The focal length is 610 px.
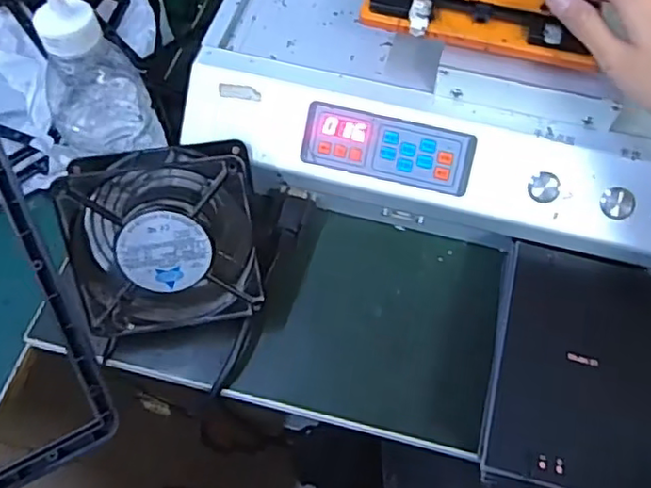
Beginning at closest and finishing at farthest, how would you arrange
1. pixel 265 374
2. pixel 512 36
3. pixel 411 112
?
pixel 512 36 → pixel 411 112 → pixel 265 374

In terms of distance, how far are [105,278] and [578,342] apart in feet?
1.049

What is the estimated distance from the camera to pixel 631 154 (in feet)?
1.258

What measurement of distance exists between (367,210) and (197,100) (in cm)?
15.3

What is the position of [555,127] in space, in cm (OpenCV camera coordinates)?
(15.6, -7.9, 39.3)

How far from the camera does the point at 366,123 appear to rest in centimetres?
41.0

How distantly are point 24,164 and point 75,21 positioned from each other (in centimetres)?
19.8

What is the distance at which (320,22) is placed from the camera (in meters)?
0.437

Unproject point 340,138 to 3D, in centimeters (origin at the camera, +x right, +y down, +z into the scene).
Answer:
(1.2, -7.4, 41.8)

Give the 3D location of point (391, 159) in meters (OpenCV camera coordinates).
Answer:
(0.047, -0.060, 0.414)

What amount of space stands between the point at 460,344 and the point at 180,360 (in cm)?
20.4

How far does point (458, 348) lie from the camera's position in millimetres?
449

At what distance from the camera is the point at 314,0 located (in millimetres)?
447

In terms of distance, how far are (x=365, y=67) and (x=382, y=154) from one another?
6.5cm

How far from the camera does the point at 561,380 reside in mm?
394

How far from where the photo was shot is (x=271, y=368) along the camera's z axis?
1.530ft

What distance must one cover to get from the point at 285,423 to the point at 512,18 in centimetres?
77.0

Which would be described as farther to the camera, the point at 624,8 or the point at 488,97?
the point at 488,97

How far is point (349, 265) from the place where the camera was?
1.603 ft

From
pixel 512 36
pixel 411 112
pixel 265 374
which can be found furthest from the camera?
pixel 265 374

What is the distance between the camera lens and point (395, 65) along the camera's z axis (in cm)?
42.1

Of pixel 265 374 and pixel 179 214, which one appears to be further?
pixel 265 374

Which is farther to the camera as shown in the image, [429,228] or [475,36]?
[429,228]
